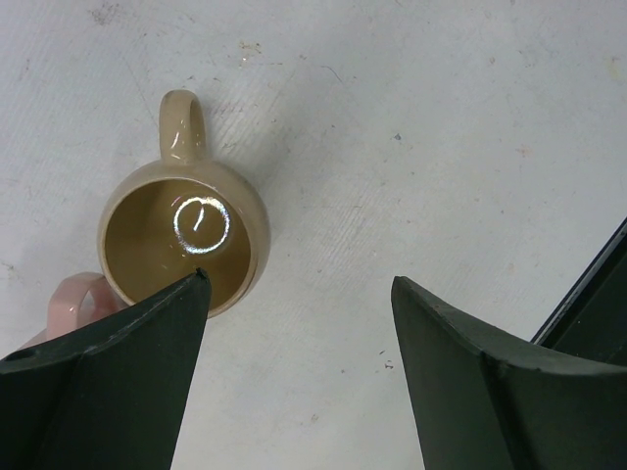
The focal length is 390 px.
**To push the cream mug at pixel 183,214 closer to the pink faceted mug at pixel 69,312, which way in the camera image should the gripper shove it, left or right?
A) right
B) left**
B) left

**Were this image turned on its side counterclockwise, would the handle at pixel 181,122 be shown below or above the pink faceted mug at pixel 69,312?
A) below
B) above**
B) above

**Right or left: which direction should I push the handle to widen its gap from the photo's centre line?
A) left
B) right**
A) left

